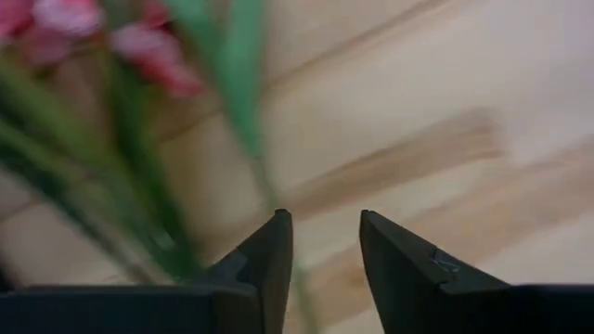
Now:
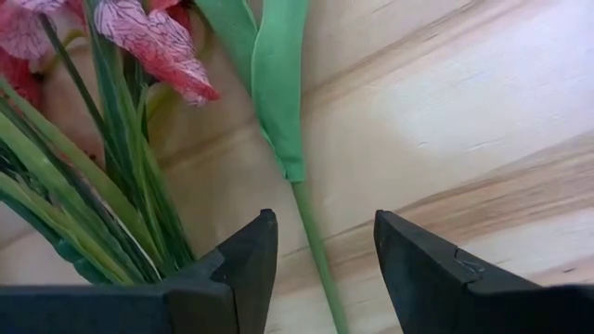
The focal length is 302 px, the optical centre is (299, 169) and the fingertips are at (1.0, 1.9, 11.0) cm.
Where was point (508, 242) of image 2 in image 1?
[419, 186]
